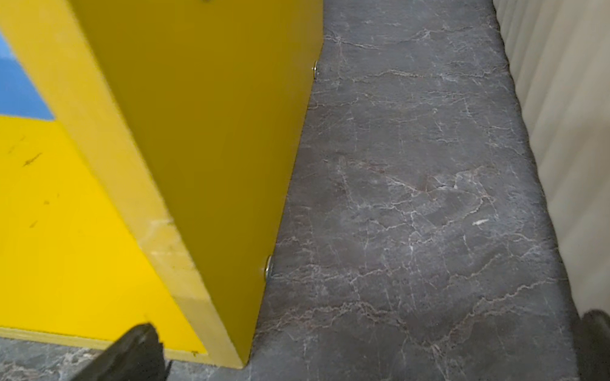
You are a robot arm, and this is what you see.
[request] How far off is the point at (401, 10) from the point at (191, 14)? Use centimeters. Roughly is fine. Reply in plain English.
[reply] Taking depth into account, the point at (191, 14) and the point at (401, 10) are 27 centimeters apart.
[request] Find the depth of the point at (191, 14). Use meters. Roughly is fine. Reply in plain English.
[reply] The point at (191, 14) appears at a camera distance of 0.08 meters.
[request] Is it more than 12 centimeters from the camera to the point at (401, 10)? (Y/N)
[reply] Y
